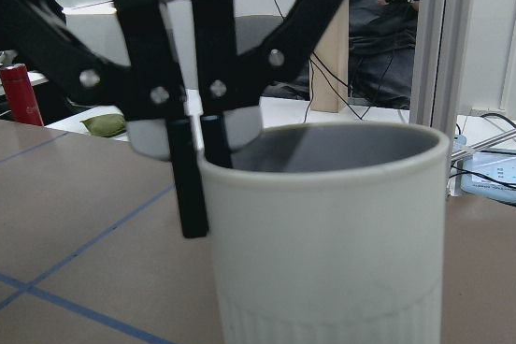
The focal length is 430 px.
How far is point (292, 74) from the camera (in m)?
0.140
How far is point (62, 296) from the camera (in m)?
0.498
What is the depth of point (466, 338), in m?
0.421
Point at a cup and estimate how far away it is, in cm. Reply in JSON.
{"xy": [326, 212], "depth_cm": 12.5}
